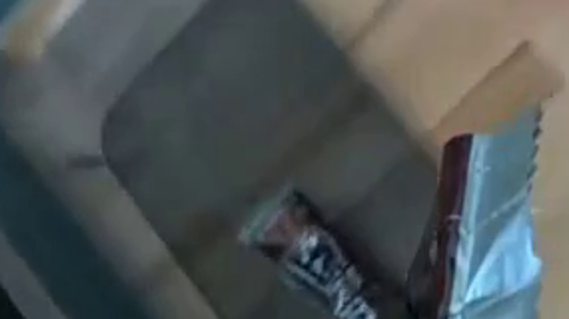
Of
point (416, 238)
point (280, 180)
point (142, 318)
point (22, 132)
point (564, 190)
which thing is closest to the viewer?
point (564, 190)

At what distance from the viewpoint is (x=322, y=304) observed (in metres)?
0.262

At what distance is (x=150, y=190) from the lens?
300 mm

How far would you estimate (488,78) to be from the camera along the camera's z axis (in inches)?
9.31

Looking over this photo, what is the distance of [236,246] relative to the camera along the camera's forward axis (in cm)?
28.1

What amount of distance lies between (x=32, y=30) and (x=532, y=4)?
22.8 centimetres

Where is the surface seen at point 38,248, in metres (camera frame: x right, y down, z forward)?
(-0.115, 0.043, 0.324)

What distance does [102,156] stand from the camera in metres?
0.312

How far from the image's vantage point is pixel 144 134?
30.2 centimetres

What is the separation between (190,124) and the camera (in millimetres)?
292

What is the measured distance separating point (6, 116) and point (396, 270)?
0.205 m

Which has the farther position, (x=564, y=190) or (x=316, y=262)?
(x=316, y=262)

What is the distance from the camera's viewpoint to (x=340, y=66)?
26.2cm

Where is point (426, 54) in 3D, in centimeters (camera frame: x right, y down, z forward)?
(5.5, -4.0, 24.7)

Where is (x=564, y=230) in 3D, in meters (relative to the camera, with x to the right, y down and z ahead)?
(0.102, 0.025, 0.223)

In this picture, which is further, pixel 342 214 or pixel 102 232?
pixel 102 232

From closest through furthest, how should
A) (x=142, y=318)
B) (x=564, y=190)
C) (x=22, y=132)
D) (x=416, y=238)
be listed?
(x=564, y=190)
(x=416, y=238)
(x=142, y=318)
(x=22, y=132)

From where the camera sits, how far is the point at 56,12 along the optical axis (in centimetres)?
32.3

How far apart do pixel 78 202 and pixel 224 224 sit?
78 mm

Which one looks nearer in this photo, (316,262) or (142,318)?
(316,262)

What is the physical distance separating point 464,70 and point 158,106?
5.32 inches

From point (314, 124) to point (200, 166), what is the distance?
5.6 cm
